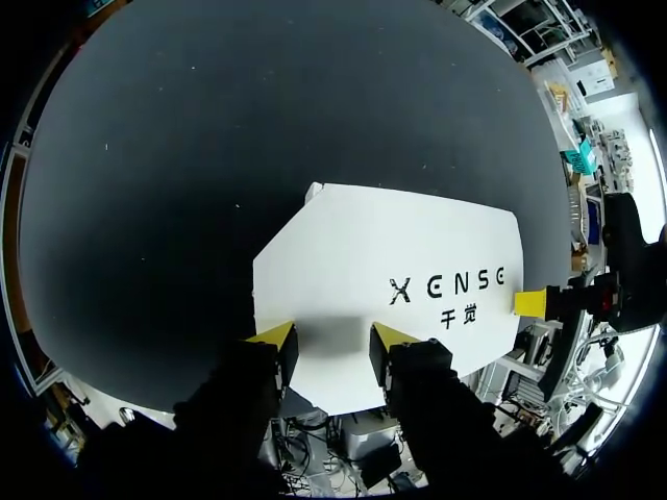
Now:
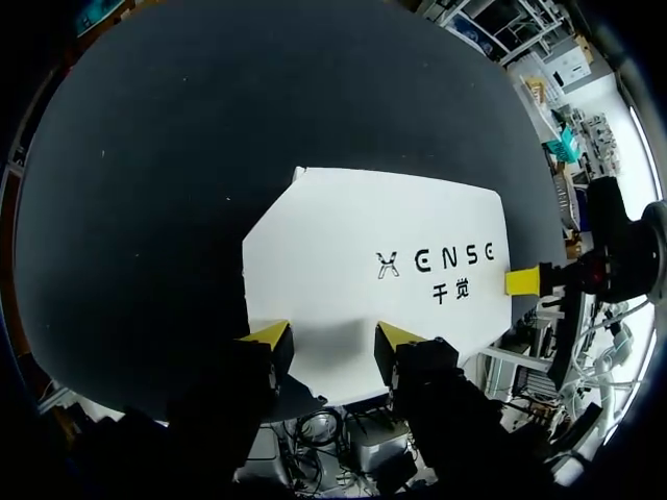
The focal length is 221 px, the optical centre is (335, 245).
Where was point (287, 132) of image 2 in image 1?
[302, 137]
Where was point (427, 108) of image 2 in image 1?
[452, 116]
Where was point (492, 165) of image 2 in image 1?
[510, 180]
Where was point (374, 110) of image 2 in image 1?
[397, 116]
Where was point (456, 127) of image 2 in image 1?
[480, 138]
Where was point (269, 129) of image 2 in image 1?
[284, 132]
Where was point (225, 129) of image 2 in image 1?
[237, 129]
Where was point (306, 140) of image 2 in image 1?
[323, 146]
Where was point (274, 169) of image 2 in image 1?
[287, 177]
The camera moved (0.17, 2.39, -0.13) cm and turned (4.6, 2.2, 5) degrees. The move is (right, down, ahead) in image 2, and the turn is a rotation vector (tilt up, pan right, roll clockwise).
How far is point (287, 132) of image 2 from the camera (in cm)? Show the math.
Same point in image 1: (302, 137)
Lens distortion: too large to triangulate
Depth by eye ≈ 16.1 cm
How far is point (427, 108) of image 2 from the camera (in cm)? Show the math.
Same point in image 1: (452, 116)
Lens distortion: too large to triangulate
Depth by eye ≈ 21.3 cm
